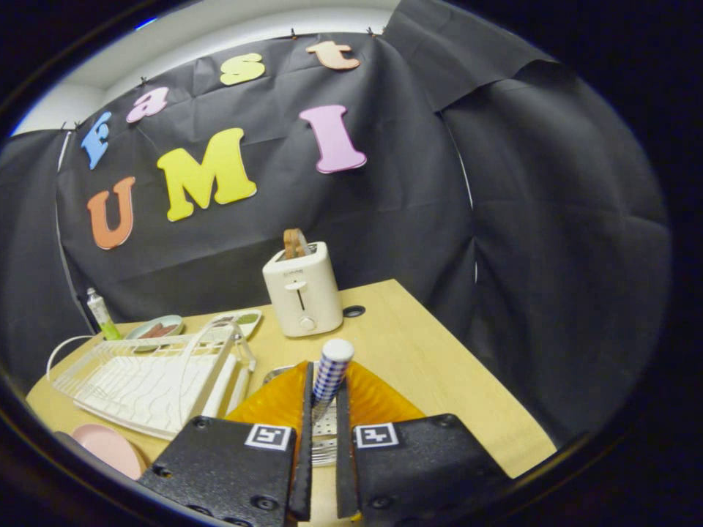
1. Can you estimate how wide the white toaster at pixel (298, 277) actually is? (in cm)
Maybe 11.7 centimeters.
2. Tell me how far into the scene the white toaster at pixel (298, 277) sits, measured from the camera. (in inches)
That's 14.9 inches.
